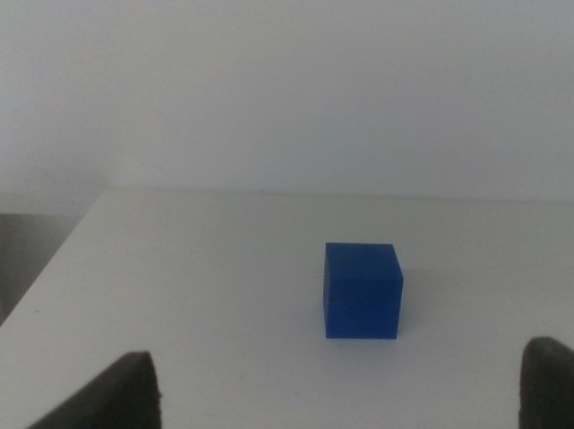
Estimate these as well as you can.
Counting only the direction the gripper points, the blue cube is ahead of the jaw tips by 251 mm.
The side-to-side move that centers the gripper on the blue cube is 20 mm right.
